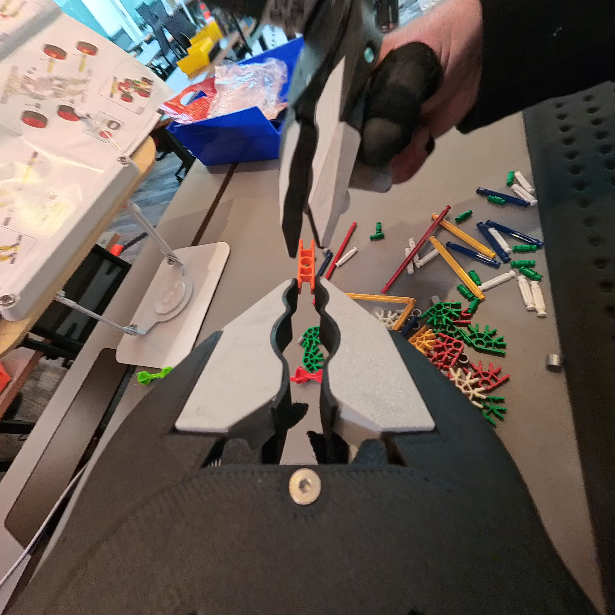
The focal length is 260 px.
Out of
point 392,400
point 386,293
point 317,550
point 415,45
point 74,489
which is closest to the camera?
point 317,550

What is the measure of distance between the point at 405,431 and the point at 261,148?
57.5cm

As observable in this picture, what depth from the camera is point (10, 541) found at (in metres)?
0.33

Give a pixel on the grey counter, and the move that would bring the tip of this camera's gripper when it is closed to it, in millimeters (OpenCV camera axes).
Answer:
[253,206], offset (-100, -171, 325)

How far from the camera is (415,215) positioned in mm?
322

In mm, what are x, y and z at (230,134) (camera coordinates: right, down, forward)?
(-151, -339, 505)

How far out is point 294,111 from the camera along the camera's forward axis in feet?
0.63

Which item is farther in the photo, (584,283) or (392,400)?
(584,283)

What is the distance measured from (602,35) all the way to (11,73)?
0.54 meters

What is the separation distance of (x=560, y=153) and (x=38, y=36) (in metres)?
0.61

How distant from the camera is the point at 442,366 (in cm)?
22.8

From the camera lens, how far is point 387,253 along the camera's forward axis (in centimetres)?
31.2

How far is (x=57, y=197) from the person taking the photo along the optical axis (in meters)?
0.28

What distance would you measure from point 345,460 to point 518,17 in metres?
0.33

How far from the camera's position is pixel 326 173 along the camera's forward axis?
0.472ft

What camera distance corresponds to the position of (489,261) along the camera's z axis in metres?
0.26

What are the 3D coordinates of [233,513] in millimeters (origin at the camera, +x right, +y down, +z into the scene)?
(-13, 36, 46)
